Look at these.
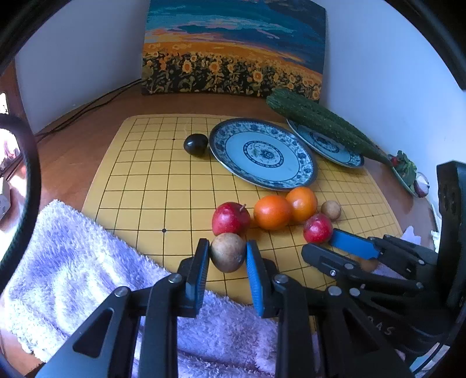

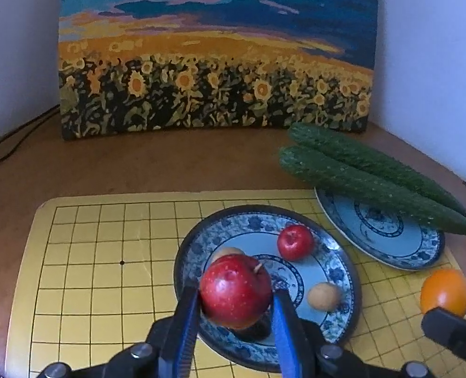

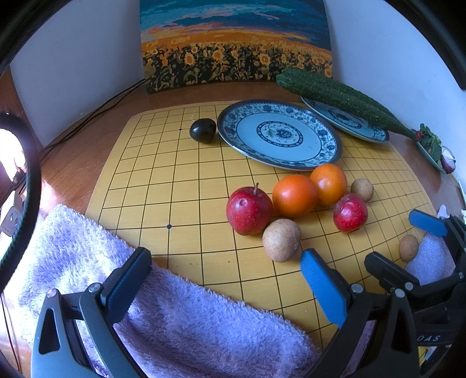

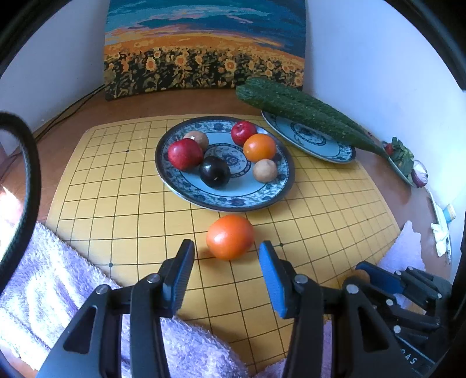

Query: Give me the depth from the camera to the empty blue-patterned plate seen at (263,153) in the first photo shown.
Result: 0.228 m.
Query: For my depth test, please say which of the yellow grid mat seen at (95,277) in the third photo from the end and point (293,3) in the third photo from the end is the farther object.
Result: Point (293,3) in the third photo from the end.
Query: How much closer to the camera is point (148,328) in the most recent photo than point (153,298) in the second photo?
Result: 0.147 m.
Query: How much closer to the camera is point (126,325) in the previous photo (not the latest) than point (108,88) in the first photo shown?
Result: 0.236 m.
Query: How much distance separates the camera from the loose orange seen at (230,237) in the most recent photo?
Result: 0.112 m.
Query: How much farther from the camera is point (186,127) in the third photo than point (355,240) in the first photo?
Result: 0.079 m.
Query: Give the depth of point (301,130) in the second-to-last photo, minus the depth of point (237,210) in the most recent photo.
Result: 0.058 m.
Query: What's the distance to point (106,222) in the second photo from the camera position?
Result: 0.237 m.
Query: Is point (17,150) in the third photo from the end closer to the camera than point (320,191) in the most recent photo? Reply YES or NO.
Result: NO.
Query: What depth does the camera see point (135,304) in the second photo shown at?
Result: 0.186 m.
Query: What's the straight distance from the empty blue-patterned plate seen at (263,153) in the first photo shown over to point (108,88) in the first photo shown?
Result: 0.411 m.
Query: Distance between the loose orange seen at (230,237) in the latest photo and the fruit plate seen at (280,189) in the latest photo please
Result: 0.081 m.
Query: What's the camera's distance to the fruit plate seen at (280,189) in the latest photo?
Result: 0.166 m.
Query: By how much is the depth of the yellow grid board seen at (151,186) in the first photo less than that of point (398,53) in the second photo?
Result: 0.273 m.
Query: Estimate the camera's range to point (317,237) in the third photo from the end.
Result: 0.249 m.
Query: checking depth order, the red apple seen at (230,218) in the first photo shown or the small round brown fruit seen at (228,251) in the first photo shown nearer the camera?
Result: The small round brown fruit.
